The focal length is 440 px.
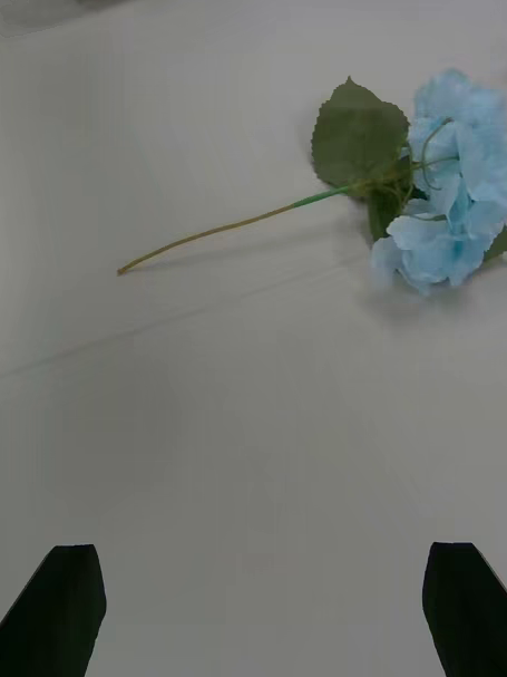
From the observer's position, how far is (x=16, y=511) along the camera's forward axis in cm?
29.6

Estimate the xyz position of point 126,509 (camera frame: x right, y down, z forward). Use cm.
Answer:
(-8.4, 11.3, 28.9)

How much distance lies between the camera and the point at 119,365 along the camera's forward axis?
33.0cm

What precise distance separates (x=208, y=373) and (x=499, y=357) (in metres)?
0.203

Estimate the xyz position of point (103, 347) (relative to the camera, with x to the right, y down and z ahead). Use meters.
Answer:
(-0.116, 0.007, 0.338)

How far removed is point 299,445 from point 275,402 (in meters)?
0.034

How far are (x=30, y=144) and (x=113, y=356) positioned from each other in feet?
0.859

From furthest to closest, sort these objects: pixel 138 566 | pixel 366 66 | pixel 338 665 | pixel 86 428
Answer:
pixel 366 66 > pixel 86 428 > pixel 138 566 > pixel 338 665

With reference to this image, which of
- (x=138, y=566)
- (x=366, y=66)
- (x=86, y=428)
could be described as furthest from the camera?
(x=366, y=66)

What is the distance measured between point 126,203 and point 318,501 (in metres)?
0.296

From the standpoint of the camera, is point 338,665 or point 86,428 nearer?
point 338,665

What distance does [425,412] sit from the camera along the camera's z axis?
0.953ft

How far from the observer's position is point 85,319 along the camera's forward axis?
0.350 m

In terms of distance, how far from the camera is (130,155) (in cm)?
41.4

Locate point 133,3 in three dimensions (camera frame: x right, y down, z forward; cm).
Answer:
(-14.2, -39.4, 51.1)

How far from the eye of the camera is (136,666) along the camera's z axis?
25.3 centimetres

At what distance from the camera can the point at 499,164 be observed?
272 mm

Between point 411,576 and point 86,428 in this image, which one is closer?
point 411,576

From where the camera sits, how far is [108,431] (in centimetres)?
31.1

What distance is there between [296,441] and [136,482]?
112 millimetres

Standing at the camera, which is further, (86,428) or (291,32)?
(291,32)

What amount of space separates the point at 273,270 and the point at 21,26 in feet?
1.528

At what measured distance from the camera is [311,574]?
26.1cm
